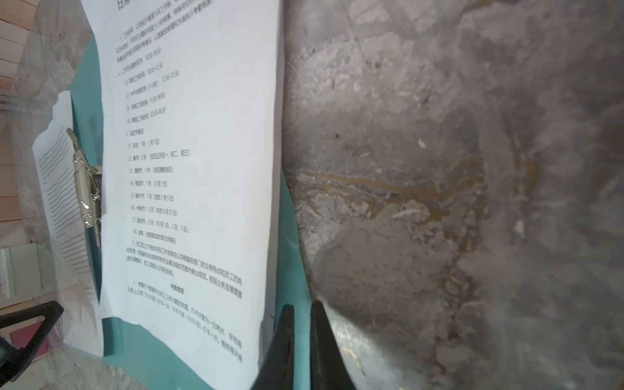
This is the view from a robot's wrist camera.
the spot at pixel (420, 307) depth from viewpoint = 82 millimeters
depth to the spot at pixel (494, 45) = 67 millimeters
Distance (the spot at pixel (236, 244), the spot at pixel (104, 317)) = 231 millimeters
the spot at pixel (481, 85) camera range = 69 millimeters
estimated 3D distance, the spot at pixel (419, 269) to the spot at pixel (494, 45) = 73 millimeters
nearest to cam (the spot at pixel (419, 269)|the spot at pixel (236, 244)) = The spot at pixel (419, 269)
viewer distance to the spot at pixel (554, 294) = 64 millimeters
